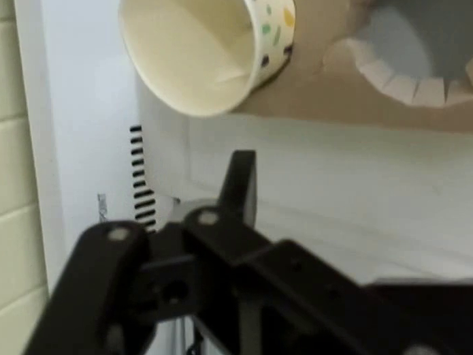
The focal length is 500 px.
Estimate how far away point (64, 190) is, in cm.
42.6
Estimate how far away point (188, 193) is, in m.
0.440
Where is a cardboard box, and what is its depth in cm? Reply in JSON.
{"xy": [320, 5], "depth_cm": 25.6}
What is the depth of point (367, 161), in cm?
34.8
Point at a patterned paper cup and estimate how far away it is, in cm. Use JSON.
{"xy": [188, 33], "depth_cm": 28.9}
